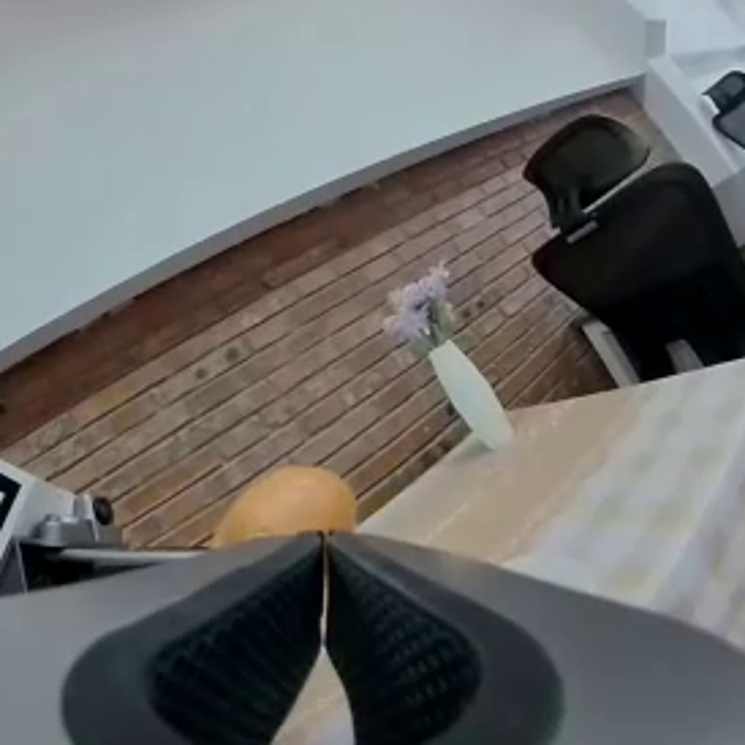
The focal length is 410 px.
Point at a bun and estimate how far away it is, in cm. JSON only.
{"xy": [281, 509], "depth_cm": 19.2}
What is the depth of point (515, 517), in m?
0.45
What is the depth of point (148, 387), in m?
0.90
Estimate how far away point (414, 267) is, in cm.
113.3
